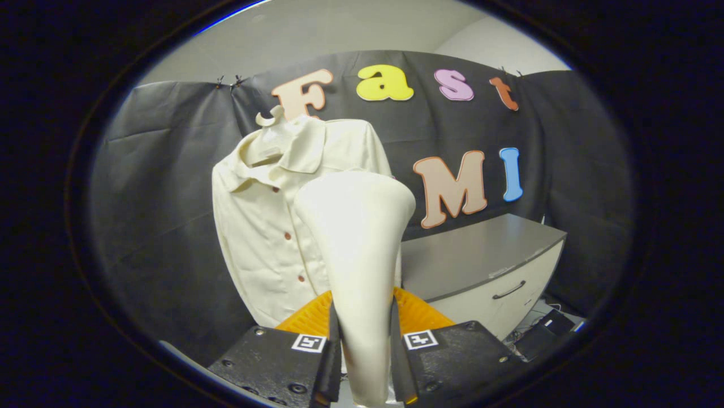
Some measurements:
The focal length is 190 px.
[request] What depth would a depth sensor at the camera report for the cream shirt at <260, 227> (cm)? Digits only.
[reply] 31.5
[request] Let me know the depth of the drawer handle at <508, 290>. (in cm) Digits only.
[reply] 30.8
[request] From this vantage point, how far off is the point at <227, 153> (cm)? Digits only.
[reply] 51.7
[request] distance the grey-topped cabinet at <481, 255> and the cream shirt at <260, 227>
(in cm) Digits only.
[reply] 49.9
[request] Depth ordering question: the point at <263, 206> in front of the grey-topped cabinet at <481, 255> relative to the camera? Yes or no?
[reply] Yes
